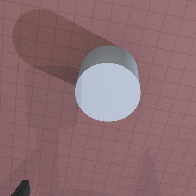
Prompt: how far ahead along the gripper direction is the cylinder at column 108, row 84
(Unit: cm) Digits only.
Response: 9.7

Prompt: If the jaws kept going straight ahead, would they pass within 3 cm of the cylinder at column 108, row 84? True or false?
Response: True

